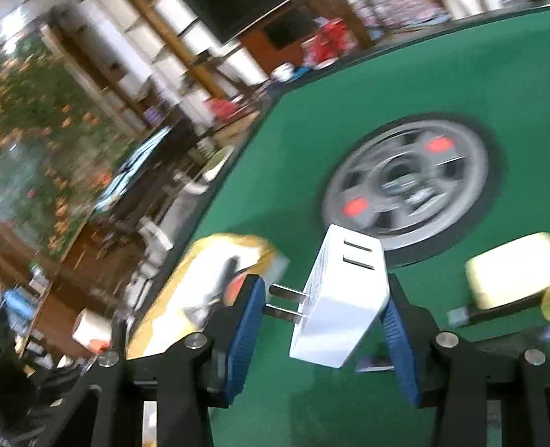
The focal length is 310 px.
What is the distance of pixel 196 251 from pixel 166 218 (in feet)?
8.458

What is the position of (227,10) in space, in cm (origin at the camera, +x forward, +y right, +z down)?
(202.1, -45.5, -169.6)

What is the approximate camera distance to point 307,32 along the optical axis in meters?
2.061

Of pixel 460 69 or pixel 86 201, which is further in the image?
pixel 86 201

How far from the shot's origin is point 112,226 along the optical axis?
162.8 cm

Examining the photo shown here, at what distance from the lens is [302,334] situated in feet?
0.364

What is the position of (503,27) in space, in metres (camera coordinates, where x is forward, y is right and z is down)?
(0.348, 0.401, -0.356)

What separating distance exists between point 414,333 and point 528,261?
147mm

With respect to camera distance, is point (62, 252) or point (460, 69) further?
point (62, 252)

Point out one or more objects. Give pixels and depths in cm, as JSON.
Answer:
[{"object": "cream block", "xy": [512, 275], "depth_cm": 15.6}, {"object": "white plug adapter", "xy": [340, 303], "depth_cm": 9.7}]

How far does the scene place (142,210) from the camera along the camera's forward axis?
1.716m

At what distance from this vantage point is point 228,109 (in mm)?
2704

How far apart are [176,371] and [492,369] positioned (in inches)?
3.27

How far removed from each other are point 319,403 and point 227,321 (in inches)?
7.30

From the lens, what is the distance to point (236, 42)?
7.809 feet

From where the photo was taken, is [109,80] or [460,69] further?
[109,80]

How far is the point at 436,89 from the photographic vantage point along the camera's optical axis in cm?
37.4

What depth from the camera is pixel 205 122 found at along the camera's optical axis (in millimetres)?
3092
